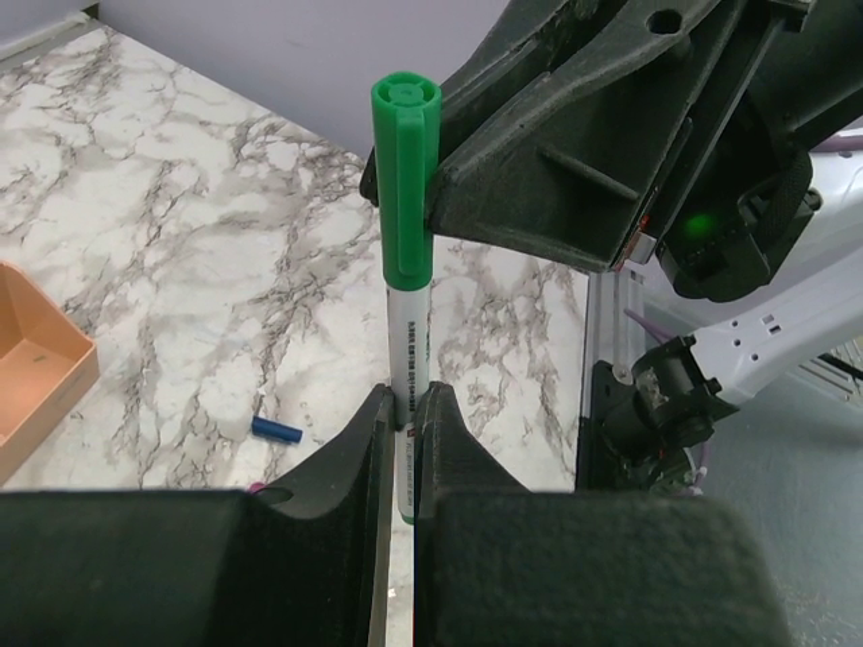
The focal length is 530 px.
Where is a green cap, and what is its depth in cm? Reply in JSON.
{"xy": [406, 100], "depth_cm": 9.0}
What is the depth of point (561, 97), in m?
0.111
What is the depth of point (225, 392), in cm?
43.6
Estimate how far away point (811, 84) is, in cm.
20.2
